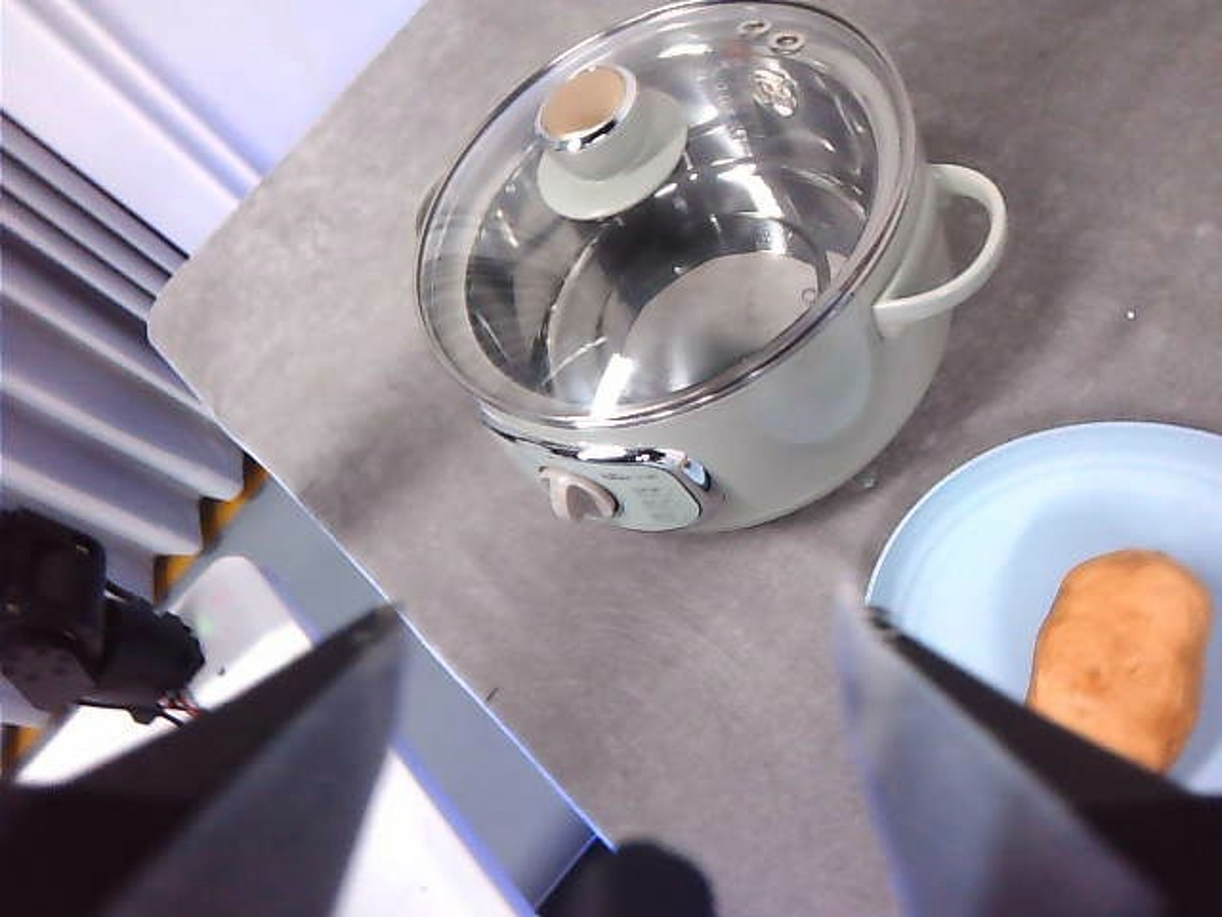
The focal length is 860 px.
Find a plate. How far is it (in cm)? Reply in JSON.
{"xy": [974, 564], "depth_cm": 39.0}
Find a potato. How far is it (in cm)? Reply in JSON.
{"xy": [1117, 673], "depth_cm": 30.6}
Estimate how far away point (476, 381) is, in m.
0.40
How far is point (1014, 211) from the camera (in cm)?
46.8
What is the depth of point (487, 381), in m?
0.40
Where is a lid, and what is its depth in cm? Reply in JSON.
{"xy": [676, 199], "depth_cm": 49.1}
